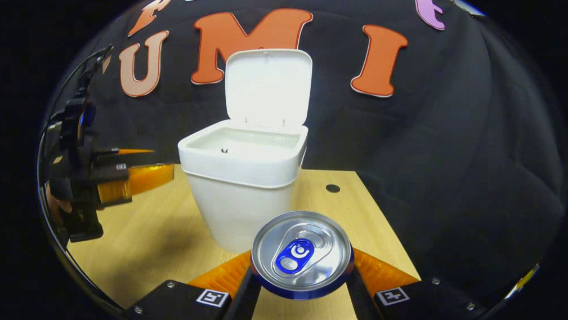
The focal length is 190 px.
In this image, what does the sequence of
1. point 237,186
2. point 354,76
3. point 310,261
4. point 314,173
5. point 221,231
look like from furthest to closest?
1. point 314,173
2. point 354,76
3. point 221,231
4. point 237,186
5. point 310,261

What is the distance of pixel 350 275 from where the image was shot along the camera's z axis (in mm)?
91

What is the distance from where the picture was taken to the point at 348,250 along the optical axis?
93mm

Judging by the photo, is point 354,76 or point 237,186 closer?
point 237,186

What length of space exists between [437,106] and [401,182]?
37.0 cm

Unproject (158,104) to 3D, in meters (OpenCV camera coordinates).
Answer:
(-0.474, -0.244, 0.524)

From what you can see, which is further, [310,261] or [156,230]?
[156,230]

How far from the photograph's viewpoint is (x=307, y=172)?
0.683 meters

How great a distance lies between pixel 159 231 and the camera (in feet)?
1.170

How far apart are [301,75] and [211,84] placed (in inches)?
12.63

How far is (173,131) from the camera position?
1.986 ft

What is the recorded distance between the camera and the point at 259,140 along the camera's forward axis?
40.6 centimetres

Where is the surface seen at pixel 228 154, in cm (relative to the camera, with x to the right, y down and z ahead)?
(-6.8, -0.8, 21.3)

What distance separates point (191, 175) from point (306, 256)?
218 millimetres

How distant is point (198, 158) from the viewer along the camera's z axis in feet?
0.727

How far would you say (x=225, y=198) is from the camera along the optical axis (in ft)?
0.806

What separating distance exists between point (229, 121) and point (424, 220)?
0.770 meters

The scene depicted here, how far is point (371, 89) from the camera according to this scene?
18.98 inches

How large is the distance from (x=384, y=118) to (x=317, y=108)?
9.59 inches

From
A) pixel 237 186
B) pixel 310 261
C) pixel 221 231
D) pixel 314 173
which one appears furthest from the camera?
pixel 314 173

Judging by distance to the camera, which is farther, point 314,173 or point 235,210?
point 314,173

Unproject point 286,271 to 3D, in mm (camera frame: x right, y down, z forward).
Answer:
(0, 74, 87)

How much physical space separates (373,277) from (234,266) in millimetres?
95
